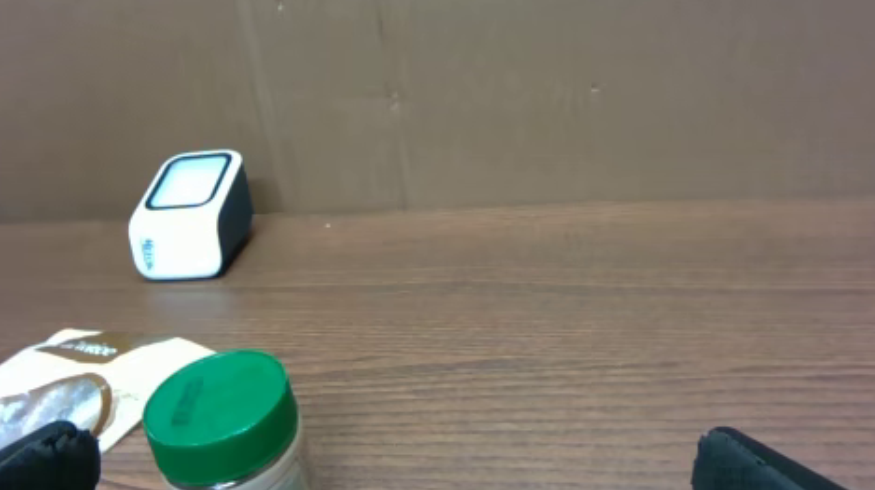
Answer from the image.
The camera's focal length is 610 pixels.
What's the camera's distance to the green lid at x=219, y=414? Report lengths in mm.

The depth is 263 mm.

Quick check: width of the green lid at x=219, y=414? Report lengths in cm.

The green lid at x=219, y=414: about 6.2 cm.

